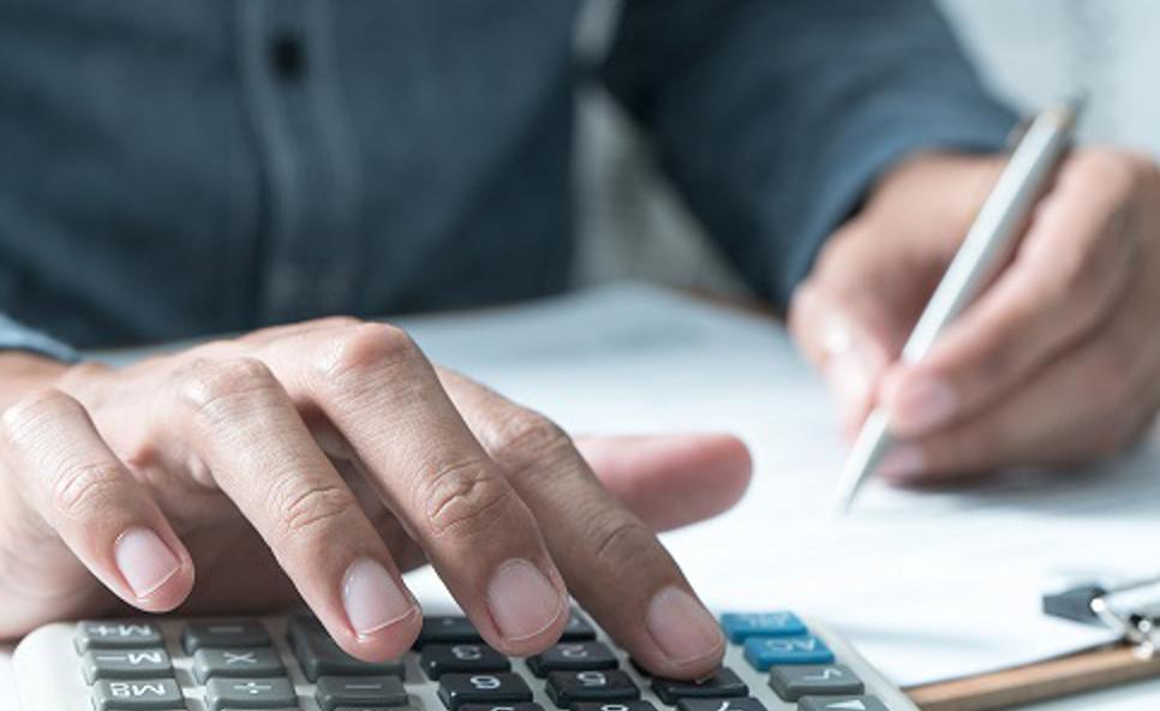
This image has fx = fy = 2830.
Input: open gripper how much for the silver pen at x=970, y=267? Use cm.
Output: I'd say 1.0 cm.
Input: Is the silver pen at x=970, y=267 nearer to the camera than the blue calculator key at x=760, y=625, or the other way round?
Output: The blue calculator key sits closer.
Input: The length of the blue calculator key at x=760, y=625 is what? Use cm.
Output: My estimate is 1.6 cm.
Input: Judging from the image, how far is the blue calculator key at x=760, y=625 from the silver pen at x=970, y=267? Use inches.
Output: Close to 7.1 in.
